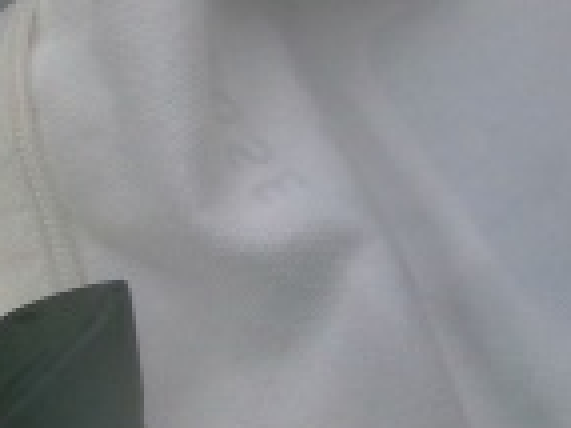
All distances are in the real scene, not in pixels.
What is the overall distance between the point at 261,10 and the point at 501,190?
2.58 inches

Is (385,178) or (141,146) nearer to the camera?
(141,146)

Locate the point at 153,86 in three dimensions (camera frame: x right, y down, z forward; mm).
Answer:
(-21, -21, 152)

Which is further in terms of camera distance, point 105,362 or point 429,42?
point 429,42

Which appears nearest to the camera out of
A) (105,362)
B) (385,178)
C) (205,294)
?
(105,362)

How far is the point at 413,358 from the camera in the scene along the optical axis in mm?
148

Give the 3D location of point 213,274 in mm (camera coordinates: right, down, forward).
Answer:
(-11, 10, 145)

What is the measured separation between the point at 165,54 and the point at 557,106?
81 millimetres

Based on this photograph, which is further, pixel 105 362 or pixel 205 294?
pixel 205 294

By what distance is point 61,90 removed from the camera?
0.15 m

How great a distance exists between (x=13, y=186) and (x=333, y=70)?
3.14 inches

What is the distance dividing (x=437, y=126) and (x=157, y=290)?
0.250ft

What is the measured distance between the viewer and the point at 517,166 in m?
0.18

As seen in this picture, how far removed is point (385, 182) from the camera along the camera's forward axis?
184mm

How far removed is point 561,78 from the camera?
0.597ft

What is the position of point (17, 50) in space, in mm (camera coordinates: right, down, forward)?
(-44, -28, 163)

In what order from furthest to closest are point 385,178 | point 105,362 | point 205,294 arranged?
point 385,178, point 205,294, point 105,362

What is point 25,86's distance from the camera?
15.8 centimetres

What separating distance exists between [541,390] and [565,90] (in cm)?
6.6

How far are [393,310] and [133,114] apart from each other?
53 millimetres

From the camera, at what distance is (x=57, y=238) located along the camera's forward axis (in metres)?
0.14

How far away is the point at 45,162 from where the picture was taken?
0.15 m

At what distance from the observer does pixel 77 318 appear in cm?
8.9
